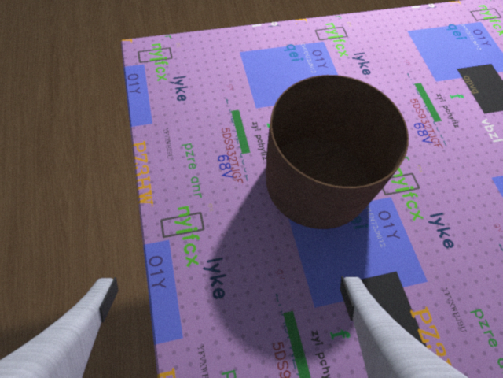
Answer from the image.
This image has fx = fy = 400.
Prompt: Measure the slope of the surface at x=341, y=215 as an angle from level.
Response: ~87°

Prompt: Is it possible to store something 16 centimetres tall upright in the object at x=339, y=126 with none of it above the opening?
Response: No

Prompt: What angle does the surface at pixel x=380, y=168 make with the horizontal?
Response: ~87°

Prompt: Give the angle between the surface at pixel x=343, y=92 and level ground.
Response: ~89°

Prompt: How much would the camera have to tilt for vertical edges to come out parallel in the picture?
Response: ~62°

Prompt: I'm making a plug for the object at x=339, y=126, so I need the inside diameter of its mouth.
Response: ~11 centimetres

